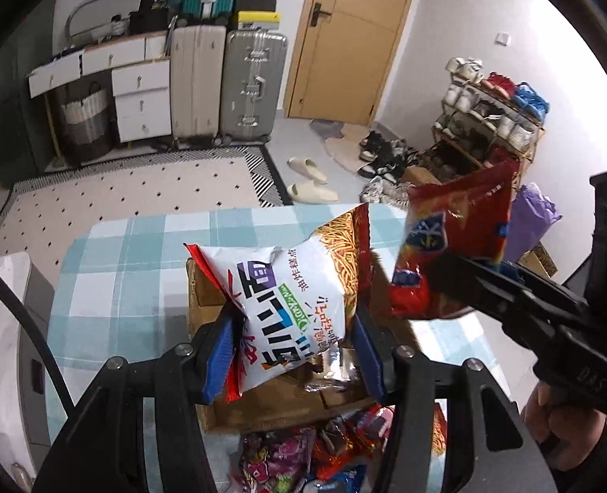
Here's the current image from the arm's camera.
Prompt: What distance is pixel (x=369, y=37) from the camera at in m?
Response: About 1.49 metres.

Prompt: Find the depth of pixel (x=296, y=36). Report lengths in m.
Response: 1.37 metres from the camera.

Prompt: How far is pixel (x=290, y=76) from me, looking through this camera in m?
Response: The camera is 1.66 metres from pixel (x=290, y=76).

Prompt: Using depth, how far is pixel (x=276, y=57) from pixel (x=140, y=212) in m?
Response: Close to 1.10 metres.

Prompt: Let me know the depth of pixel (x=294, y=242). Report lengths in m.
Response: I'd estimate 0.42 metres.

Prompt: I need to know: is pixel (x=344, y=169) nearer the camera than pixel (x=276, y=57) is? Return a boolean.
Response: False

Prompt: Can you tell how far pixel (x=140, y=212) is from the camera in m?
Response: I'd estimate 0.93 metres.

